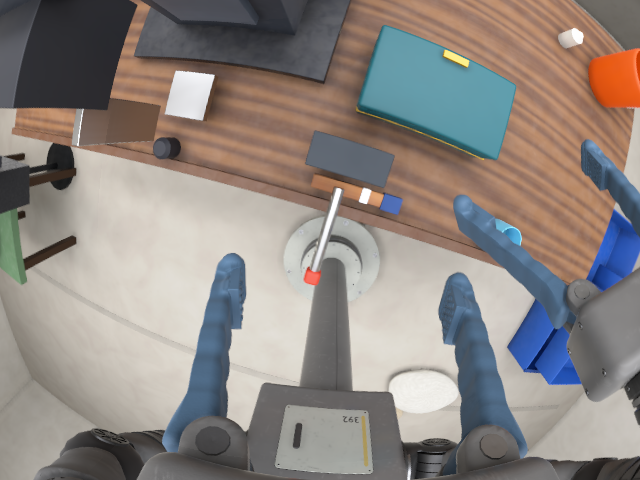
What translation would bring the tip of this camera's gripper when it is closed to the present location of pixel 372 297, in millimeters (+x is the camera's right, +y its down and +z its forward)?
(302, 320, 1501)

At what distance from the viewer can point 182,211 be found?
1566mm

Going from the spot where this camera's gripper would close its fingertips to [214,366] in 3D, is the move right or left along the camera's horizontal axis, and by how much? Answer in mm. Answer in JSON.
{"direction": "left", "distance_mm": 52}

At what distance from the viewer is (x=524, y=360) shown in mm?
1526

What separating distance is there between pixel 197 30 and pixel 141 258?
1607mm

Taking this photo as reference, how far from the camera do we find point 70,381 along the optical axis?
239.4cm

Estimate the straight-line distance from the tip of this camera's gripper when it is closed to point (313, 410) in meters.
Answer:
0.49

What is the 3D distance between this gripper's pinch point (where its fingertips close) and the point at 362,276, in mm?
1438

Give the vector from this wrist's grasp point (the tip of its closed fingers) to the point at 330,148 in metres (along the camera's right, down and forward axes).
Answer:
(0.001, -0.179, 0.275)

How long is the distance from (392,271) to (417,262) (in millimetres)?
158

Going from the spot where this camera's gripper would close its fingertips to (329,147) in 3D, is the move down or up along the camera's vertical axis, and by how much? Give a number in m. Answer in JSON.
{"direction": "up", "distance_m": 0.181}

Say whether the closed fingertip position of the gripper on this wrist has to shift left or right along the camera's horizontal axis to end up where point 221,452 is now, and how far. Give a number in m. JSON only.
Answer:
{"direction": "left", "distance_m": 0.040}

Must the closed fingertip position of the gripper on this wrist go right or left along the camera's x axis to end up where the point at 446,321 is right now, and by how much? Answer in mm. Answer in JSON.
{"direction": "right", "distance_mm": 56}

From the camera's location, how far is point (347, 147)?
0.45m

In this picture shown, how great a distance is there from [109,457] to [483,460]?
27.0 centimetres

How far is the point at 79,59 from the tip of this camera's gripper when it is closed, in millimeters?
384

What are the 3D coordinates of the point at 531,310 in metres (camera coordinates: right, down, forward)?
(1.554, 0.518, 1.634)

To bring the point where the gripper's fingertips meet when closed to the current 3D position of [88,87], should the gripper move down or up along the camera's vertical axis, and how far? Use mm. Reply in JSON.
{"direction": "up", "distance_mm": 219}

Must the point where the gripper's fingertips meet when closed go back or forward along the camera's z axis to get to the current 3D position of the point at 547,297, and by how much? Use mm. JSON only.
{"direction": "back", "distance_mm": 55}

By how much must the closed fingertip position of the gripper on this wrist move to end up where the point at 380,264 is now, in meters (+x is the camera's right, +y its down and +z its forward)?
(0.332, 0.112, 1.430)
